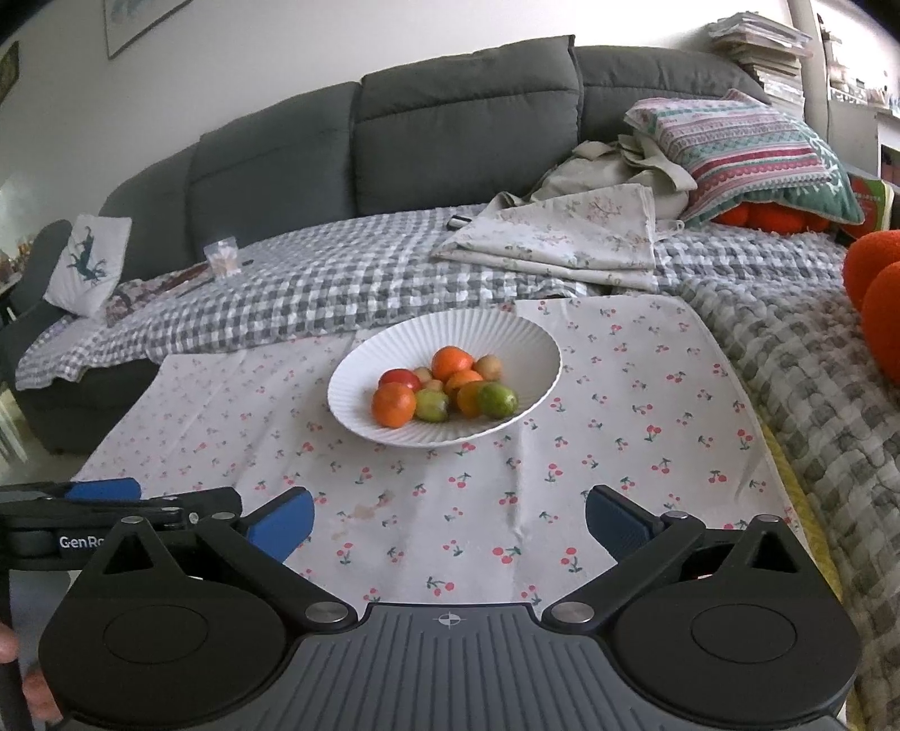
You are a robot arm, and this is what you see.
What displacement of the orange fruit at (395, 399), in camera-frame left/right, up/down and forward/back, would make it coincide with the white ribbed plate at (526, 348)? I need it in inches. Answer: 4.7 right, 1.9 up and 2.6 forward
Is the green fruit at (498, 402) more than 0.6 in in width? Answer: yes
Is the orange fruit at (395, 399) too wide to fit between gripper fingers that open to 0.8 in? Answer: yes
